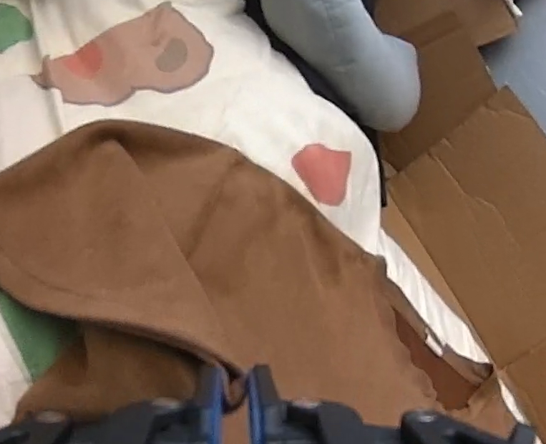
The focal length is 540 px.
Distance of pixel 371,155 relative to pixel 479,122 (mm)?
219 millimetres
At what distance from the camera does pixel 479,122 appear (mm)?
623 millimetres
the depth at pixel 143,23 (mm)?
382 millimetres
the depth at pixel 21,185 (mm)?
245 millimetres
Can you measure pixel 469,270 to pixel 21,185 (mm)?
572 millimetres
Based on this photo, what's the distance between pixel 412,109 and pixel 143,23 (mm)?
315 millimetres
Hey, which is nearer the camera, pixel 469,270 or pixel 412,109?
Pixel 412,109
